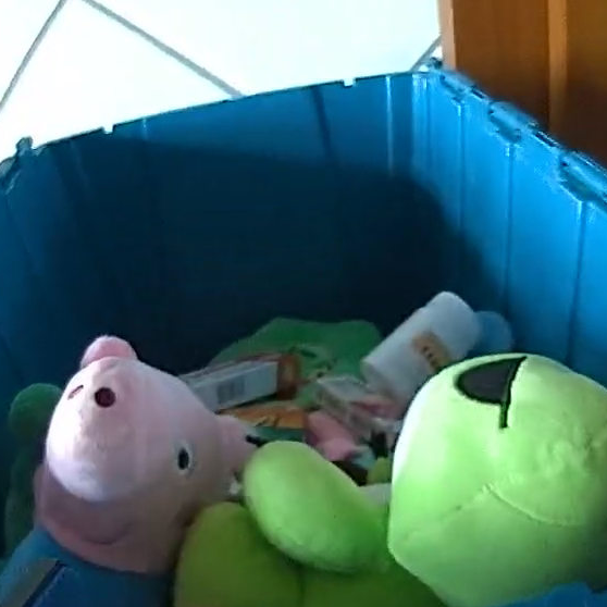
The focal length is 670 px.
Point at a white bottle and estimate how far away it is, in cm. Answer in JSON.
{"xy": [441, 335], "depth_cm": 44.3}
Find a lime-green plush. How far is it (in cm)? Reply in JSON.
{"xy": [525, 472], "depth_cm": 20.1}
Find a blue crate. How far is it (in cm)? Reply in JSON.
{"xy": [169, 232], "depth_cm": 63.8}
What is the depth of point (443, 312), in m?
0.450
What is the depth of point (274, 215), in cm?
65.1
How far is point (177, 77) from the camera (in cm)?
76.7
